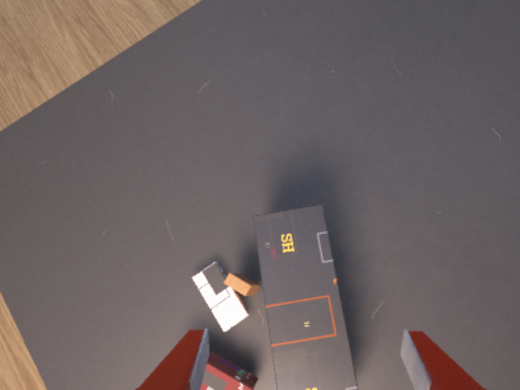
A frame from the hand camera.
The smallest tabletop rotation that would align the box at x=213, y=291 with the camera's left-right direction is 57 degrees.
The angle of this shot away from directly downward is 17 degrees.
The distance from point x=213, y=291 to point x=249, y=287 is 2.3 inches.
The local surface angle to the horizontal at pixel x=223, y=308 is 0 degrees.
